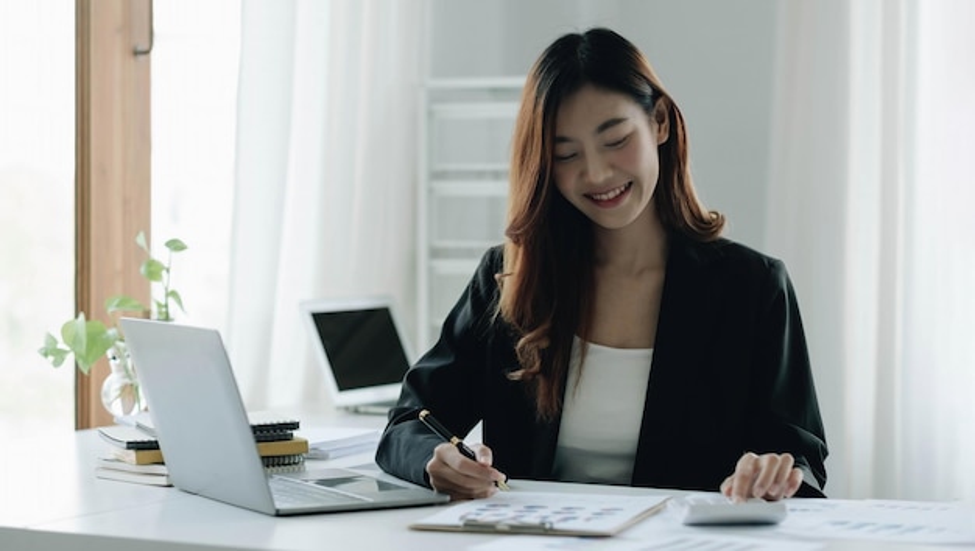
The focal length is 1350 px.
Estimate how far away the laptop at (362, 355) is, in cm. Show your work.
Edges: (356, 298), (356, 413)
True size: about 28.8 cm
Size in the image = 413 - 298 = 115 px
Distance = focal length * true size / size in the image = 1350 * 28.8 / 115 = 338.1 cm
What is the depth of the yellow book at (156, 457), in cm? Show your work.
Edges: (116, 459), (308, 448)
True size: about 29.2 cm
Size in the image = sqrt((308 - 116)^2 + (459 - 448)^2) = 192 px
Distance = focal length * true size / size in the image = 1350 * 29.2 / 192 = 205.3 cm
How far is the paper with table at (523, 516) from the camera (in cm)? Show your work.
Edges: (410, 526), (668, 497)
True size: about 31.4 cm
Size in the image = sqrt((668 - 410)^2 + (526 - 497)^2) = 260 px
Distance = focal length * true size / size in the image = 1350 * 31.4 / 260 = 163.0 cm
